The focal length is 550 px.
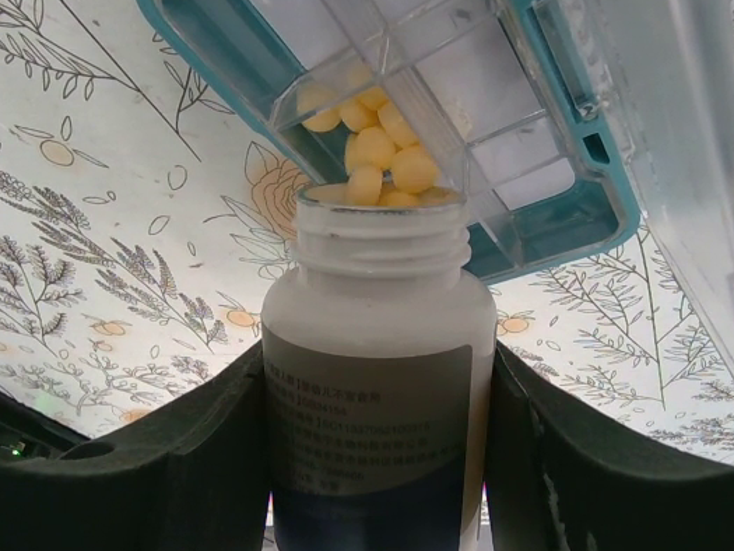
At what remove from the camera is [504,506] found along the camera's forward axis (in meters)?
0.11

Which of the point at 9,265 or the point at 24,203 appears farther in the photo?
the point at 9,265

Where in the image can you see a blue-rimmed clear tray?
[190, 16]

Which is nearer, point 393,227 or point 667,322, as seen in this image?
point 393,227

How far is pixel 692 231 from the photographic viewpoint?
0.15m

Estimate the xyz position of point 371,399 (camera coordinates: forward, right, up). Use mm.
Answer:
(101, 1, -23)

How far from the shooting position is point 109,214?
0.579 feet

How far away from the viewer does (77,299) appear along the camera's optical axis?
220mm

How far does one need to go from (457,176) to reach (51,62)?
10.1 cm

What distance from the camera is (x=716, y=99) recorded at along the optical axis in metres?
0.12

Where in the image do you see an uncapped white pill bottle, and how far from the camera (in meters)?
(373, 463), 0.105 meters

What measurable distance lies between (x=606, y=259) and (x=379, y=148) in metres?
0.09

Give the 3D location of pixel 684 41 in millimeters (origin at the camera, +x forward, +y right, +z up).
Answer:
(110, 65, 48)

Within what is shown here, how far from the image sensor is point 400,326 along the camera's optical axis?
0.10 meters

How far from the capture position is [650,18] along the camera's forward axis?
0.11 meters

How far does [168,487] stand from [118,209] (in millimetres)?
128

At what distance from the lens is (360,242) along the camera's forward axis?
0.328 ft
